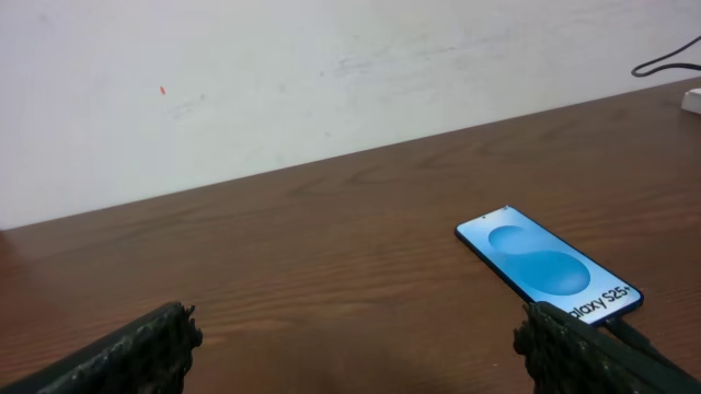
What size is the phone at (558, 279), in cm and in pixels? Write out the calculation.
Physical size ≈ 15.0 cm
Edges: (469, 221), (611, 314)
Size in pixels = √((611 - 469)² + (314 - 221)²) = 170 px
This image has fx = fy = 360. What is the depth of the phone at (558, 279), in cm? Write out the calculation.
Depth = focal length × physical size / size in pixels = 360 × 15.0 / 170 = 31.8 cm
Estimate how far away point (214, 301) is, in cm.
35.8
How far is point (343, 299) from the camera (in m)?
0.330
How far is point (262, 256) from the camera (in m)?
0.409
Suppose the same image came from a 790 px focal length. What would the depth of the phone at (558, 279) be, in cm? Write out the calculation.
Depth = focal length × physical size / size in pixels = 790 × 15.0 / 170 = 69.7 cm
